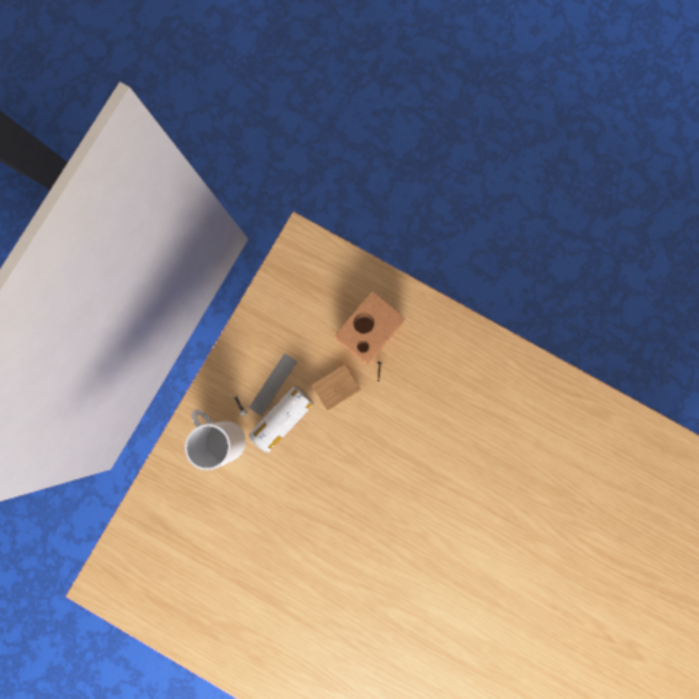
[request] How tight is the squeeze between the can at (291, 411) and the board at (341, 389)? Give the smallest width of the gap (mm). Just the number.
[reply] 13
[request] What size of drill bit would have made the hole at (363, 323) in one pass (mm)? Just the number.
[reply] 42
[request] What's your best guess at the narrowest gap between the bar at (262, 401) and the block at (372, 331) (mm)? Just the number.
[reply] 90
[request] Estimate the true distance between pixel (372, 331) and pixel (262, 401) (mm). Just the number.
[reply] 265
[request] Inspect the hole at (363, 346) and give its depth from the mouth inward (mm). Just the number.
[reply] 41
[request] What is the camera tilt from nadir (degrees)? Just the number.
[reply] 5
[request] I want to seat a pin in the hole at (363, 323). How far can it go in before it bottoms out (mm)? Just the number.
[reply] 57
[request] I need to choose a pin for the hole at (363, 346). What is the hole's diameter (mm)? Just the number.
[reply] 25
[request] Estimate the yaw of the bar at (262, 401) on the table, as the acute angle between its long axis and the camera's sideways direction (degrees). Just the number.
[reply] 57
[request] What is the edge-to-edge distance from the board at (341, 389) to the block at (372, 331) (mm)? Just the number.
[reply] 27
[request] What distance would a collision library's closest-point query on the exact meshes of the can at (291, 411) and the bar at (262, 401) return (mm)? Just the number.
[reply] 15
